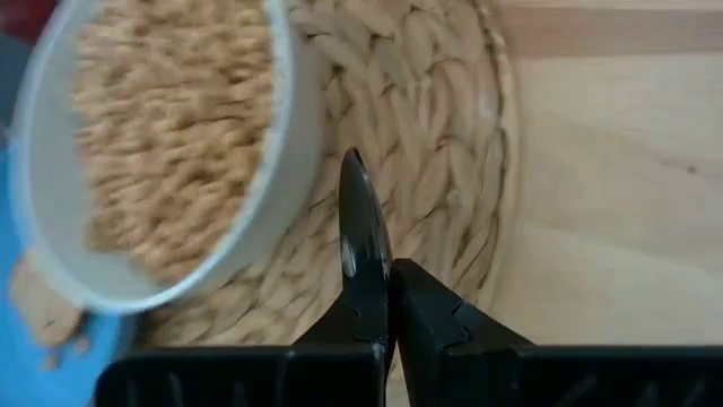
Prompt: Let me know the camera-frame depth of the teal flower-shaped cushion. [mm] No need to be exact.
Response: not in view

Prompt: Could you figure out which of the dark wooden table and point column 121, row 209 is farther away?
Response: can't see any dark wooden table

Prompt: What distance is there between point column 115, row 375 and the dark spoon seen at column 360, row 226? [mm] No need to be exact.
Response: 76 millimetres

